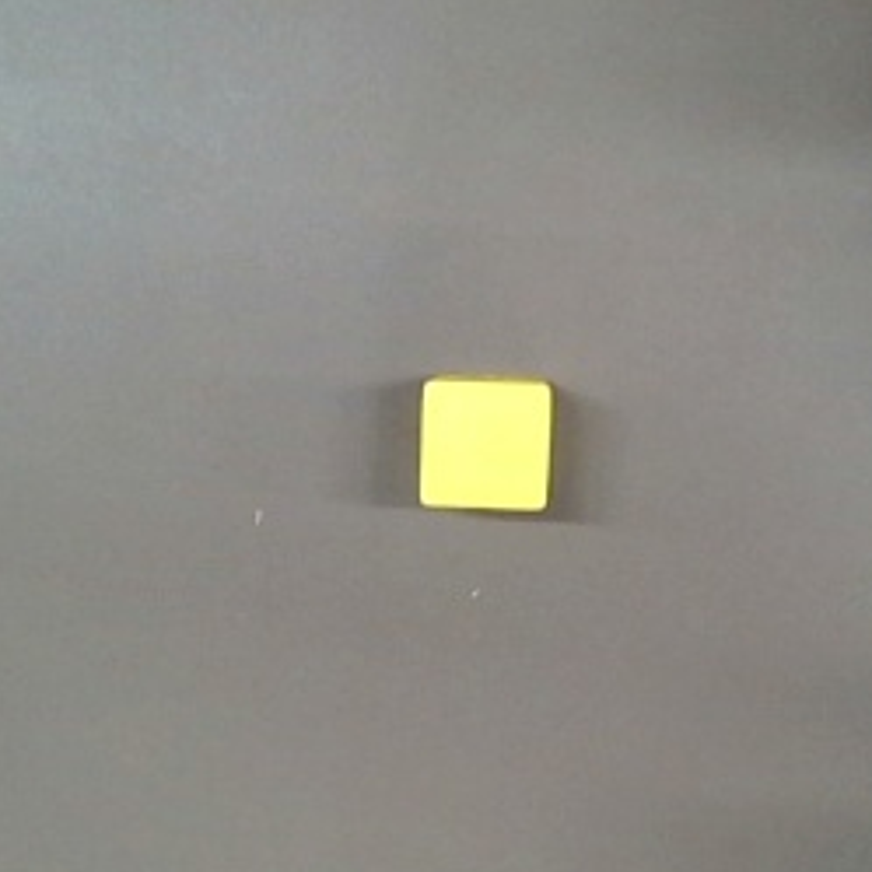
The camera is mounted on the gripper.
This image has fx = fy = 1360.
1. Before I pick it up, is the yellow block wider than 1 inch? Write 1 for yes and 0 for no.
1
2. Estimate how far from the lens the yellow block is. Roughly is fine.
21 inches.
